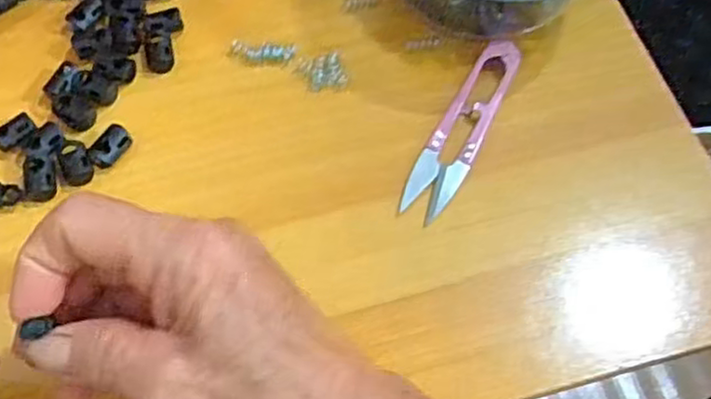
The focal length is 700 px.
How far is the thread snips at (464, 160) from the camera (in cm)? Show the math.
Edge pixels: (508, 40), (403, 212)
True size ≈ 9.5 cm
Size in the image = √((508 − 403)² + (212 − 40)²) = 202 px
Distance from the camera = focal length × true size / size in the image = 700 × 9.5 / 202 = 32.9 cm
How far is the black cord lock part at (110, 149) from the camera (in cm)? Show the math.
Edge pixels: (126, 129), (93, 165)
True size ≈ 2.3 cm
Size in the image = √((126 − 93)² + (165 − 129)²) = 49 px
Distance from the camera = focal length × true size / size in the image = 700 × 2.3 / 49 = 32.9 cm
